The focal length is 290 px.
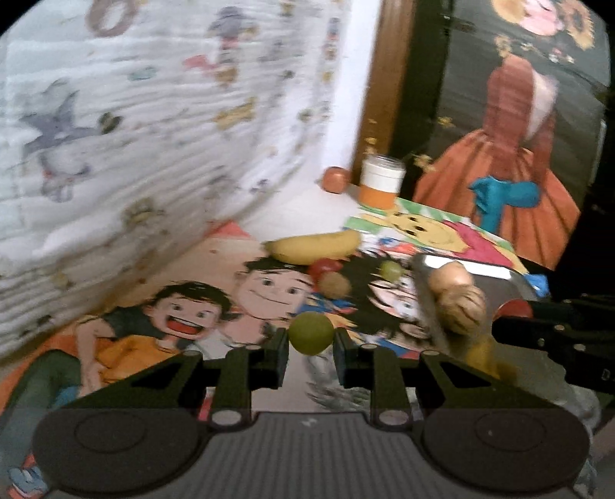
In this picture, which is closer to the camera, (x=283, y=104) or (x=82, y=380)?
(x=82, y=380)

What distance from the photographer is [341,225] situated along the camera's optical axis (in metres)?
0.46

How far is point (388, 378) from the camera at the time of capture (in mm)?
79

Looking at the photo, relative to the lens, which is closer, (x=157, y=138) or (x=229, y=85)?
(x=157, y=138)

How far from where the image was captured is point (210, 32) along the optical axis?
16.4cm

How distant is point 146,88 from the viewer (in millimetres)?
144

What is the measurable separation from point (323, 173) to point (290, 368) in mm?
496

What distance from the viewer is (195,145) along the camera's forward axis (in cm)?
21.6

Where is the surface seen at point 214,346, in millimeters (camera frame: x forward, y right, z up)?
(207, -73, -62)

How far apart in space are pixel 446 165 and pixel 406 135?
15.3cm

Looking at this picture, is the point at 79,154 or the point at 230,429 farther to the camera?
the point at 79,154

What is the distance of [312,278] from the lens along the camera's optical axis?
30.2 centimetres

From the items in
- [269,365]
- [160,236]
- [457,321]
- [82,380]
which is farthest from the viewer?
[457,321]

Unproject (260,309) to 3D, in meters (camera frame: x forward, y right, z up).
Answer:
(0.255, -0.045, -0.039)

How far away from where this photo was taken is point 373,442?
0.166 feet

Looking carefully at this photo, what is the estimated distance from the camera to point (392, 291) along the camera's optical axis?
316 mm

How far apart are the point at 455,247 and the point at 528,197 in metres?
0.50

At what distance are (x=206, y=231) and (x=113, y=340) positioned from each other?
156 mm

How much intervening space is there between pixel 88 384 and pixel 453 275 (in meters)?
0.35

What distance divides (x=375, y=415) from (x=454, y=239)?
529mm

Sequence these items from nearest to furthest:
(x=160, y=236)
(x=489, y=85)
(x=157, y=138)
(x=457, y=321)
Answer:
(x=157, y=138)
(x=160, y=236)
(x=457, y=321)
(x=489, y=85)

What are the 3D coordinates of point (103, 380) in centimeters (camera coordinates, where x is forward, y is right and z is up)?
(14.6, -14.1, -7.8)

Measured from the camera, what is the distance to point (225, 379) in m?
0.08
